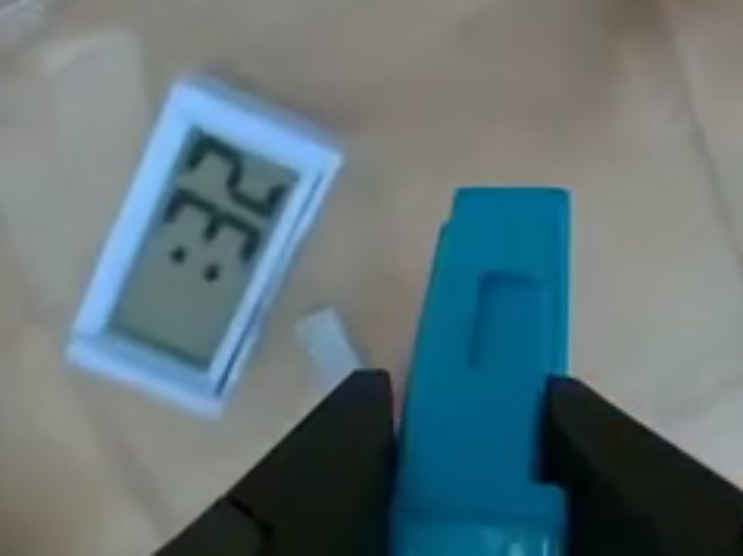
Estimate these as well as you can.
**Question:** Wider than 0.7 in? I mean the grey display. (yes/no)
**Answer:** Yes.

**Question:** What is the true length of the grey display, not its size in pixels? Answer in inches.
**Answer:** 2.5 in.

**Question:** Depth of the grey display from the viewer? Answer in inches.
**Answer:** 7.9 in.

